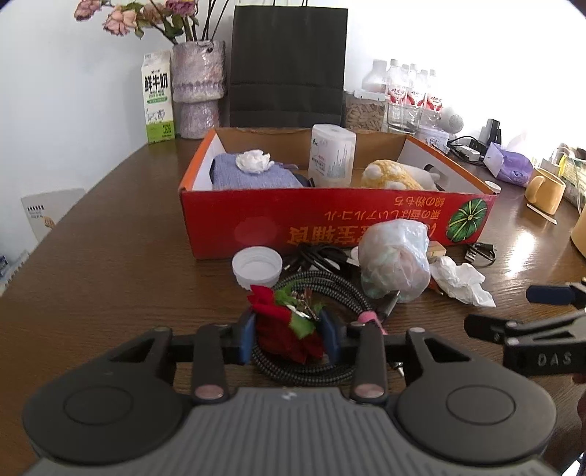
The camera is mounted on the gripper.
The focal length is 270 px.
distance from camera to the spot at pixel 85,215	315 millimeters
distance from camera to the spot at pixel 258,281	210 millimeters
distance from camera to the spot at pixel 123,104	610 millimeters
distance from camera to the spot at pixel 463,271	214 millimeters
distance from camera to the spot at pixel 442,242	271 millimeters
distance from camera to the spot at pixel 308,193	213 millimeters
